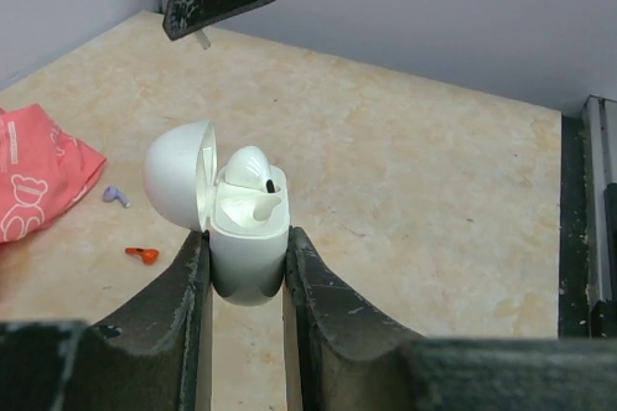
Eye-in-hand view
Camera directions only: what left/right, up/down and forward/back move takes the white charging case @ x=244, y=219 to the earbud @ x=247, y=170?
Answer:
1mm right, 13mm up, 14mm forward
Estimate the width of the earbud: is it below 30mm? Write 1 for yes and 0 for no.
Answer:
1
